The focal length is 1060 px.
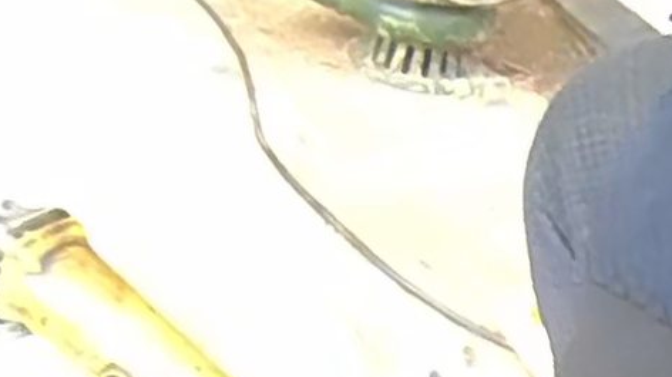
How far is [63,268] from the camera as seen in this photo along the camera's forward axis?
2.385 ft

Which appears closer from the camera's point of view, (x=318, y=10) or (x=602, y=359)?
(x=602, y=359)

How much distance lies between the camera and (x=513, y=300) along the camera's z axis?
91.7 centimetres

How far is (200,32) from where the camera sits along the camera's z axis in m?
1.456

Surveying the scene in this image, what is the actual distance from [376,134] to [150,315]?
56.1 cm

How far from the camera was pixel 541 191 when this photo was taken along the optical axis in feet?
1.403

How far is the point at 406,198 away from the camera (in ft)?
3.613

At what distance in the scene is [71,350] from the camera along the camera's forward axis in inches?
28.35

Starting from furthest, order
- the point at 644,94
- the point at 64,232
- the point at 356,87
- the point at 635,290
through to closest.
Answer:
the point at 356,87, the point at 64,232, the point at 644,94, the point at 635,290

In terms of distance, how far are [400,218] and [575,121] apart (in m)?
0.642

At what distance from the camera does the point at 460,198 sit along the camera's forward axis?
3.565 feet

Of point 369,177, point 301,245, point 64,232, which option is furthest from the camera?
point 369,177

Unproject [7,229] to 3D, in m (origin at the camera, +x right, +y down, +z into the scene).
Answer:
(-0.221, 0.028, 0.735)

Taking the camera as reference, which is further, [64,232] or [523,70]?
[523,70]

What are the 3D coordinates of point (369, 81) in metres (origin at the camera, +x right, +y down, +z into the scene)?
(0.044, -0.137, 1.369)

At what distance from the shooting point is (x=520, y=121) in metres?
1.288

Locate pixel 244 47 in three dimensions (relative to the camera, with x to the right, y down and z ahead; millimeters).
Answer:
(-121, -187, 1427)

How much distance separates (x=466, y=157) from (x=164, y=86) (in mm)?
500

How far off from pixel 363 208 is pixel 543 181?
63.7cm

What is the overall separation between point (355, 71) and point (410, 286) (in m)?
0.505

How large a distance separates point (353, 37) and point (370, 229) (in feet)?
1.629

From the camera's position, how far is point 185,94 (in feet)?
4.587

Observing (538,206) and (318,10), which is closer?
(538,206)
